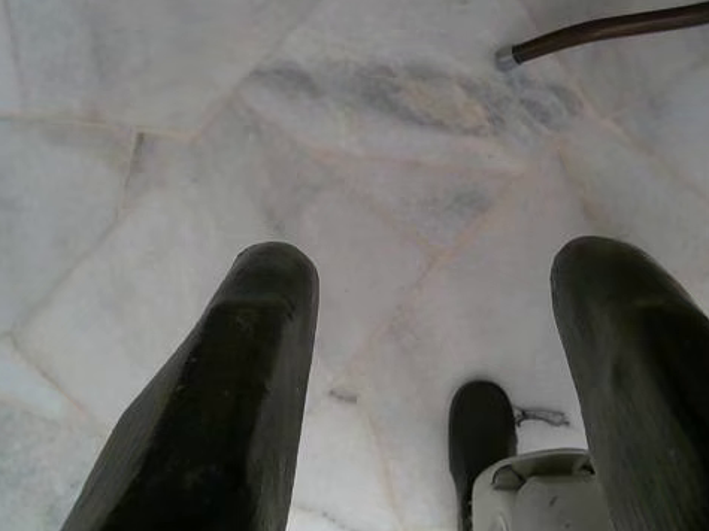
Along the camera's optical axis, how much farther is the point at 191,243 than the point at 251,376?
(A) 101.7 cm
(B) 25.7 cm
(C) 64.3 cm
(D) 40.6 cm
C
Find the depth of the point at 329,255.
(A) 68.5 cm
(B) 12.6 cm
(C) 22.2 cm
(D) 39.0 cm
A
How far is the point at 654,227 from where the picture was taken?
(A) 33.6 cm
(B) 64.9 cm
B
Is the point at 70,9 nearer the camera than the point at 493,285 is?
(A) No
(B) Yes
A
What's the depth of the point at 345,495 in this frame?
(A) 107.6 cm
(B) 65.7 cm
B
